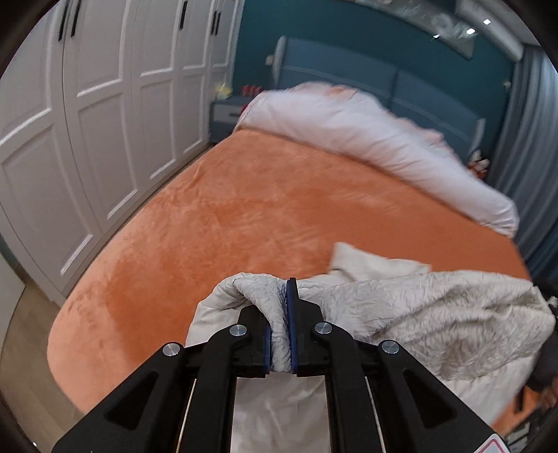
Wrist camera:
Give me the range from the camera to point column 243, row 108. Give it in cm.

147.0 centimeters

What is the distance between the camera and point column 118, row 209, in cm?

93.2 centimeters

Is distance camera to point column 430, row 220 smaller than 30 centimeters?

no

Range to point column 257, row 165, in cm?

66.6 centimeters

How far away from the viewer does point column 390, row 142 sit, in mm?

762 millimeters

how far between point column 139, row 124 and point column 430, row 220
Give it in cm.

142.9 centimeters

